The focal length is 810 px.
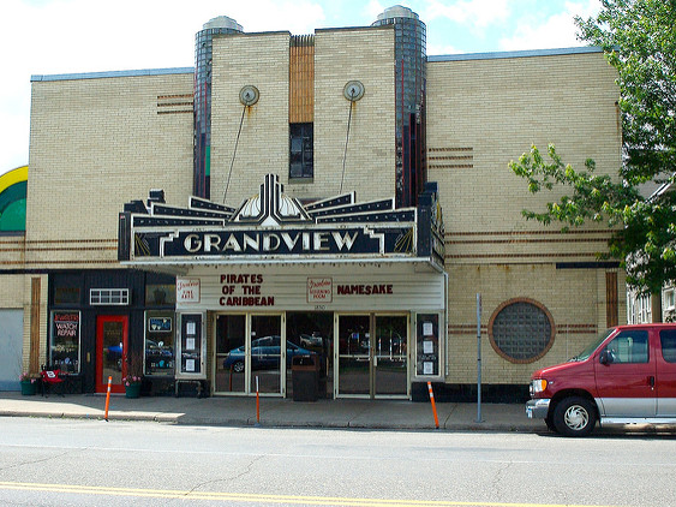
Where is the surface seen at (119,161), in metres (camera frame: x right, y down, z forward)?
(-5.71, -2.40, 21.07)

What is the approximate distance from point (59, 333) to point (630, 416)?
47.1ft

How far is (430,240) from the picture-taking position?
16101 millimetres

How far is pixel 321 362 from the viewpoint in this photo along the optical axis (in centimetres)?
1994

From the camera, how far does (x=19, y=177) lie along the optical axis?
73.5 feet

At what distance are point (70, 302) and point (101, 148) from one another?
412cm

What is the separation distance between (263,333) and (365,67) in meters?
7.07

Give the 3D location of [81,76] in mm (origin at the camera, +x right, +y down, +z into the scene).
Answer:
(-6846, -4718, 21490)

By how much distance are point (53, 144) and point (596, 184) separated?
544 inches

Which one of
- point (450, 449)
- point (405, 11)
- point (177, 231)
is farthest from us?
point (405, 11)

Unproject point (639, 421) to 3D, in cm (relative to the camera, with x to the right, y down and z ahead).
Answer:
(515, 286, 1383)

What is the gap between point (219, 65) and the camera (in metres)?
20.5

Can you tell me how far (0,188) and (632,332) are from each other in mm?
17103

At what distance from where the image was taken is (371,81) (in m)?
19.8

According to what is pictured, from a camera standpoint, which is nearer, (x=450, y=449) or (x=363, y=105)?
(x=450, y=449)

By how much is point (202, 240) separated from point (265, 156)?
13.1 ft

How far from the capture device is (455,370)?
62.8 ft

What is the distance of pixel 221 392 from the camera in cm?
2043

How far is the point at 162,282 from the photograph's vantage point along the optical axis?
68.1ft

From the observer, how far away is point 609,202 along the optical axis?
17.5 metres

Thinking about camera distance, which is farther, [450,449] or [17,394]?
[17,394]

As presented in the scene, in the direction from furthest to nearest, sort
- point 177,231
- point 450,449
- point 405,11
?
point 405,11 → point 177,231 → point 450,449
